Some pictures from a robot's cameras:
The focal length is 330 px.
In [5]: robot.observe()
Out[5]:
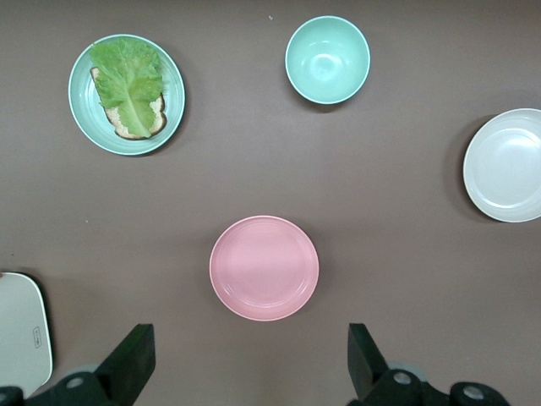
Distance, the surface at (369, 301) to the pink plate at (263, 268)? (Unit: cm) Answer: 21.0 cm
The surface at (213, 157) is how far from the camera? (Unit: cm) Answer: 58.7 cm
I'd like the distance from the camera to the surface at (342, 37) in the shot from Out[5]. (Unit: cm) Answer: 54.2 cm
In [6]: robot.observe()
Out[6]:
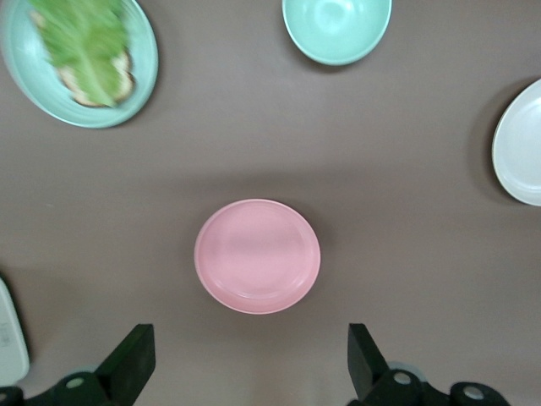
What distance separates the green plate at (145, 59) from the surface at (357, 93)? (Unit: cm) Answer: 30.5 cm
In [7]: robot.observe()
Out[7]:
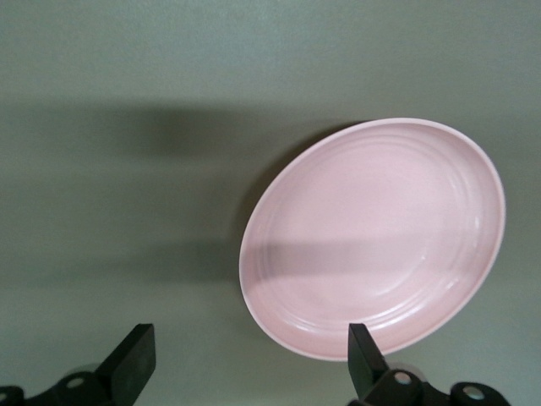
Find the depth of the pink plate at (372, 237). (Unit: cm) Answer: 25.1 cm
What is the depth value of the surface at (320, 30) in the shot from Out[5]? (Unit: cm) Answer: 53.8 cm
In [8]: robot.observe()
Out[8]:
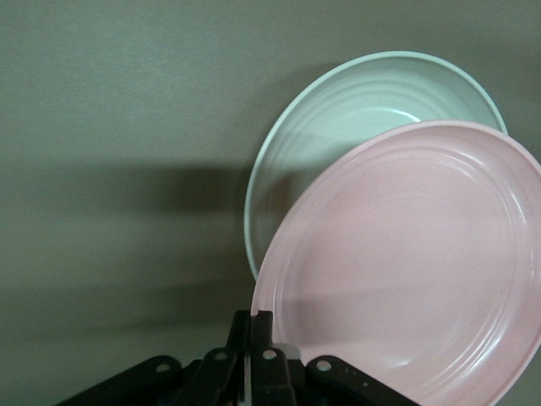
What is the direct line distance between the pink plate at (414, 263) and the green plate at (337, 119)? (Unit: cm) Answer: 9.6 cm
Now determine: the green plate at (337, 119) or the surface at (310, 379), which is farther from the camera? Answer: The green plate at (337, 119)
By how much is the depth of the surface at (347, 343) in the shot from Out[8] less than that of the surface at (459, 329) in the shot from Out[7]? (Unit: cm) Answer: 13.1 cm
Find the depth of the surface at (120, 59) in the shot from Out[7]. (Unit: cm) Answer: 17.7 cm
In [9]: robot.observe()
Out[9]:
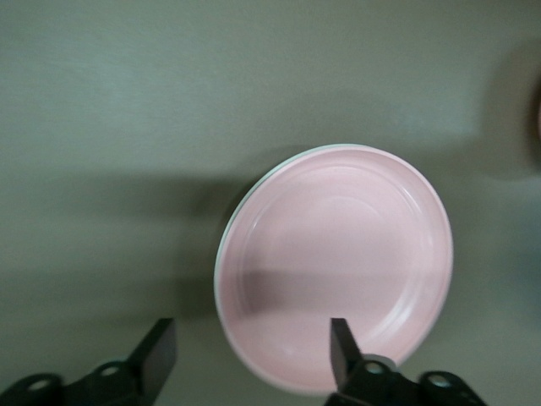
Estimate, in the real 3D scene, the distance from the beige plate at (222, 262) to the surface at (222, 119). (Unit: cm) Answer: 10.3 cm
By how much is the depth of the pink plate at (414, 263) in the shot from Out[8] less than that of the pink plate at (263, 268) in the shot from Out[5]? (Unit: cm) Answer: 43.0 cm
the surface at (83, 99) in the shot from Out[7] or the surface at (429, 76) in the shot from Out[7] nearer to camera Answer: The surface at (83, 99) in the shot from Out[7]
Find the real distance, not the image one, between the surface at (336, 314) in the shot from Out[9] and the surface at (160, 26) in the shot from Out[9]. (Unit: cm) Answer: 25.6 cm
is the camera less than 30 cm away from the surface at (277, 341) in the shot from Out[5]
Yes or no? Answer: No
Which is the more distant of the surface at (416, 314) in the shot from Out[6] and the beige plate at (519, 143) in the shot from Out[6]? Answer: The surface at (416, 314) in the shot from Out[6]
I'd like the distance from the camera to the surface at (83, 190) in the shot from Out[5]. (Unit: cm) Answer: 59.7 cm
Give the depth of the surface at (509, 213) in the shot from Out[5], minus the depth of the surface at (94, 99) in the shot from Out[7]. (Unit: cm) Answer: 39.4 cm
